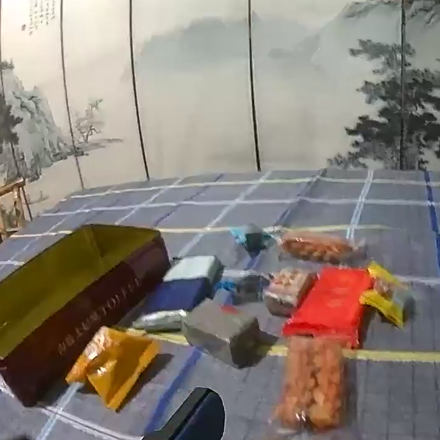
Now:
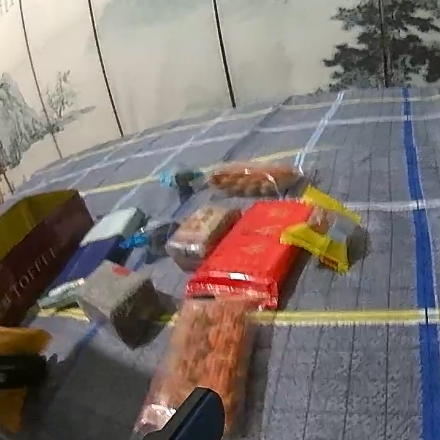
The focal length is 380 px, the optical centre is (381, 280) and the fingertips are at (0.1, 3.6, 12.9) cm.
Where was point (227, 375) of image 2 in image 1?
[335, 388]
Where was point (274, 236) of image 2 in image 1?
[349, 296]
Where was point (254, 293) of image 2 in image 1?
[341, 336]
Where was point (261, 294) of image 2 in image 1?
[345, 337]
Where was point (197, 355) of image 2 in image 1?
[310, 375]
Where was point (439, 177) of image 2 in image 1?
out of view
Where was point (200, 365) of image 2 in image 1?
[312, 381]
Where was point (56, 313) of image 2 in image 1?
[147, 334]
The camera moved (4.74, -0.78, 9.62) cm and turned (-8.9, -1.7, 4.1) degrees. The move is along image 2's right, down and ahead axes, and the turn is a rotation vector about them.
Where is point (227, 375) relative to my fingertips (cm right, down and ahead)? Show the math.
Same point in image 1: (335, 388)
Lens distortion: too large to triangulate
Depth by eye ≈ 14.8 cm
Right of the camera ≈ -6.5 cm
Down from the camera ≈ 4.0 cm
Offset = (right, down, depth) − fingertips = (-6.5, 4.0, 14.8) − (0.1, 3.6, 12.9) = (-6.6, 0.4, 1.9) cm
Between the fingers? no
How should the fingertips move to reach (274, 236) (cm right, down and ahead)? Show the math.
Same point in image 1: (349, 296)
Lens distortion: small
Corrected for the turn = (349, 296) rotated by (8.9, 1.7, -4.1) degrees = (359, 239)
Disparity in x = 359 − 274 = 85 px
Pixels from centre = 359 − 381 = -22 px
Depth = (focal length × move right − pixels from centre × move ahead) / disparity = (380 × 4.74 − (-22) × 9.62) / 85 = (1801.2 − (-211.64)) / 85 = 2012.84 / 85 = 23.7 cm
Right of the camera ≈ -6.9 cm
Down from the camera ≈ -2.9 cm
Offset = (right, down, depth) − fingertips = (-6.9, -2.9, 23.7) − (0.1, 3.6, 12.9) = (-7.0, -6.5, 10.8) cm
Between the fingers? no
